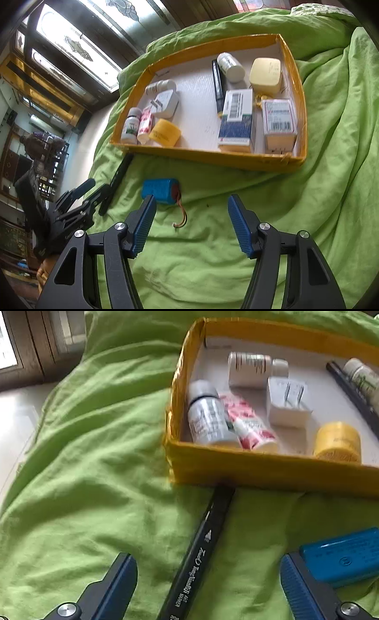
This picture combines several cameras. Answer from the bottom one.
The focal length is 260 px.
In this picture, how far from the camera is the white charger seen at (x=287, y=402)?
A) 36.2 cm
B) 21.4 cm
B)
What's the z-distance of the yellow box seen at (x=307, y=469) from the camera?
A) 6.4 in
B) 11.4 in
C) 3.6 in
A)
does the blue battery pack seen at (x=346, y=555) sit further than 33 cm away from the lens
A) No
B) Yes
A)
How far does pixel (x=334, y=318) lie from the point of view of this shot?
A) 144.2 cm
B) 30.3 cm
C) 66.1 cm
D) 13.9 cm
B)
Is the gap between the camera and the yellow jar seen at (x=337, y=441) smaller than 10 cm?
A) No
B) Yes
A)
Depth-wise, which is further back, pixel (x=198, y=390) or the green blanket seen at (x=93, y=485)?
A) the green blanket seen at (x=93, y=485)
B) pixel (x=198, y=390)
B)
